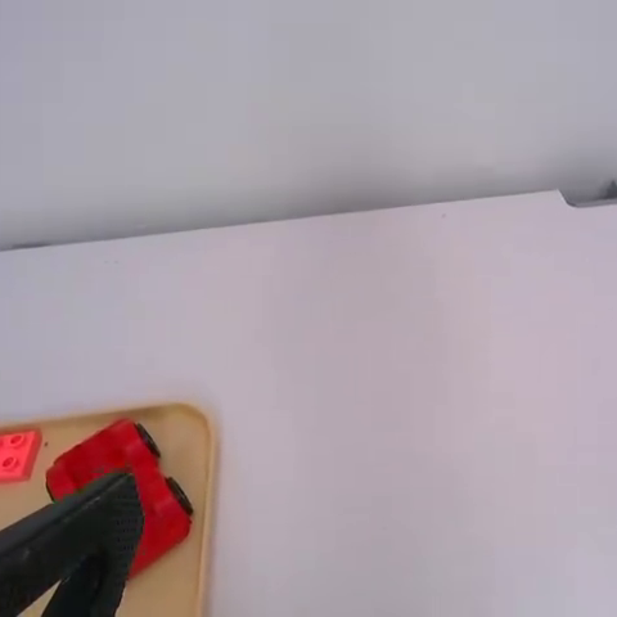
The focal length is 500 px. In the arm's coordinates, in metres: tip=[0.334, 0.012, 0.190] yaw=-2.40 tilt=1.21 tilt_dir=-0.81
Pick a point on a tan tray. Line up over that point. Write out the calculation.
Tan tray: pixel (170, 590)
Where the gripper would land: below the picture
Offset right in the picture ≈ -0.136 m
Offset up in the picture ≈ 0.041 m
Picture right, in the arm's axes = (cos(yaw), sin(yaw)) = (cos(-2.40), sin(-2.40)) = (-0.737, -0.675)
Picture up, in the arm's axes = (-sin(yaw), cos(yaw)) = (0.675, -0.737)
Move = offset right × picture right + offset up × picture up = -0.136 × (-0.737, -0.675) + 0.041 × (0.675, -0.737) = (0.128, 0.062) m
New position = tip + move = (0.334, 0.012) + (0.128, 0.062) = (0.462, 0.074) m
Distance to move = √(0.128² + 0.062²) = 0.142 m
Lined up to begin with (within 0.02 m)? 0.142 ≥ 0.02, so no
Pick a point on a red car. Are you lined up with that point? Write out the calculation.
Red car: pixel (121, 446)
Where the gripper would land: below the picture
Offset right in the picture ≈ -0.176 m
Offset up in the picture ≈ 0.115 m
Picture right, in the arm's axes = (cos(yaw), sin(yaw)) = (cos(-2.40), sin(-2.40)) = (-0.737, -0.675)
Picture up, in the arm's axes = (-sin(yaw), cos(yaw)) = (0.675, -0.737)
Move = offset right × picture right + offset up × picture up = -0.176 × (-0.737, -0.675) + 0.115 × (0.675, -0.737) = (0.207, 0.034) m
New position = tip + move = (0.334, 0.012) + (0.207, 0.034) = (0.541, 0.046) m
Distance to move = √(0.207² + 0.034²) = 0.210 m
Lined up (within 0.02 m)? 0.210 ≥ 0.02, so no
